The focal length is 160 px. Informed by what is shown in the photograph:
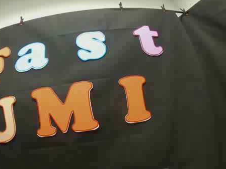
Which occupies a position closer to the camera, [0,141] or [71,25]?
[0,141]

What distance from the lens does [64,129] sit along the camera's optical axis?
2.943 feet

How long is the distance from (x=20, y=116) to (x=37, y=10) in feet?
3.46

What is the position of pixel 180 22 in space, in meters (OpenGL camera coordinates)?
(0.599, 0.675, -1.283)

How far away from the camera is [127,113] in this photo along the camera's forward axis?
0.99 meters

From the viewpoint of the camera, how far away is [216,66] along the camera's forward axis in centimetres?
103.2

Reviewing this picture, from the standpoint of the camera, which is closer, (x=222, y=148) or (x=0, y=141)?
(x=0, y=141)

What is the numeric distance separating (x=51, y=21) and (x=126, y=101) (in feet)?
3.01

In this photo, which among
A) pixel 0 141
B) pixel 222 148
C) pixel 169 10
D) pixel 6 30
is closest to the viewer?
pixel 0 141

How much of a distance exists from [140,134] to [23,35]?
1.18 meters

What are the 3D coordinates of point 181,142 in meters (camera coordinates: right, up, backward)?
(0.480, -0.439, -0.972)

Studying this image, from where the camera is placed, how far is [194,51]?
117.7 cm

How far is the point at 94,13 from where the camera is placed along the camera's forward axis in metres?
1.21

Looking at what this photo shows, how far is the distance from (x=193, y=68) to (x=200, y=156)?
751mm

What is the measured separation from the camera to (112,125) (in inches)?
37.53

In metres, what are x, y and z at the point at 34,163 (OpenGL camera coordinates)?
(-0.494, -0.538, -0.802)

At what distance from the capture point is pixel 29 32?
3.514ft

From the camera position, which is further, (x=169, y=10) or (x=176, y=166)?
(x=169, y=10)

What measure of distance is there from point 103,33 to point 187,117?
905 mm

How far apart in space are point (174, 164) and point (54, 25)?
1.47 metres

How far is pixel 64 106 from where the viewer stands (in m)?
0.94

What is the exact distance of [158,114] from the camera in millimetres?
1015

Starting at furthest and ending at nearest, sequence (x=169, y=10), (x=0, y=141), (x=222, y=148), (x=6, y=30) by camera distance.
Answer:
(x=169, y=10) > (x=6, y=30) > (x=222, y=148) > (x=0, y=141)
